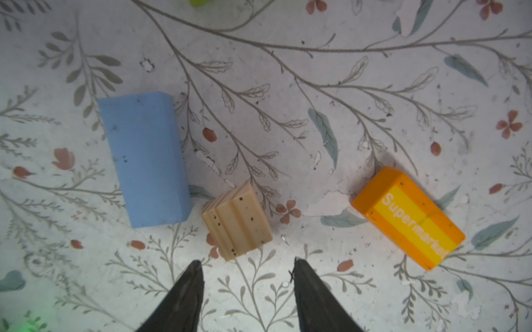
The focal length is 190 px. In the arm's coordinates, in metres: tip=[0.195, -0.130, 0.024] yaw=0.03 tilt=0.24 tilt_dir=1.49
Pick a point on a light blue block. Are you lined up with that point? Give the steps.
Light blue block: pixel (145, 159)
Spot straight below the gripper: (248, 258)
Offset right in the picture ≈ -0.048 m
Offset up in the picture ≈ 0.053 m
Picture right, in the arm's axes = (cos(yaw), sin(yaw)) = (cos(0.03), sin(0.03)) = (1.000, 0.030)
Picture up, in the arm's axes = (-sin(yaw), cos(yaw)) = (-0.030, 1.000)
Move = offset right × picture right + offset up × picture up = -0.048 × (1.000, 0.030) + 0.053 × (-0.030, 1.000) = (-0.050, 0.052) m
Target = tip + move = (0.195, -0.130) + (-0.050, 0.052) = (0.145, -0.078) m
Length of the move = √((-0.050)² + 0.052²) = 0.072 m
Lined up (within 0.02 m)? 0.072 ≥ 0.02, so no
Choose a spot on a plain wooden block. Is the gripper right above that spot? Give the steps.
Plain wooden block: pixel (237, 220)
Spot straight below the gripper: (248, 258)
Offset right in the picture ≈ -0.006 m
Offset up in the picture ≈ 0.022 m
Picture right, in the arm's axes = (cos(yaw), sin(yaw)) = (cos(0.03), sin(0.03)) = (1.000, 0.030)
Picture up, in the arm's axes = (-sin(yaw), cos(yaw)) = (-0.030, 1.000)
Move = offset right × picture right + offset up × picture up = -0.006 × (1.000, 0.030) + 0.022 × (-0.030, 1.000) = (-0.007, 0.022) m
Target = tip + move = (0.195, -0.130) + (-0.007, 0.022) = (0.188, -0.108) m
Length of the move = √((-0.007)² + 0.022²) = 0.023 m
Lined up (within 0.02 m)? 0.023 ≥ 0.02, so no
